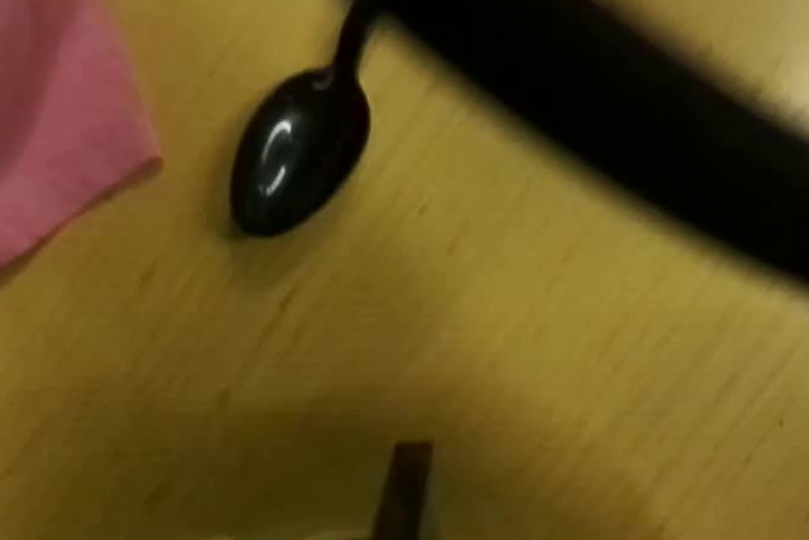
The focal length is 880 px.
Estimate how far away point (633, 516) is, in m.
0.273
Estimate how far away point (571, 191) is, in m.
0.273
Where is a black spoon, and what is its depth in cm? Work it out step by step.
Location: (307, 129)
Endpoints: (274, 88), (358, 163)
Size in the image = √((358 - 274)² + (163 - 88)²) = 113 px
Real size ≈ 3.4 cm
Distance from the camera = focal length × real size / size in the image = 880 × 3.4 / 113 = 26.5 cm
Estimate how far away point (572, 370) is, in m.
0.274
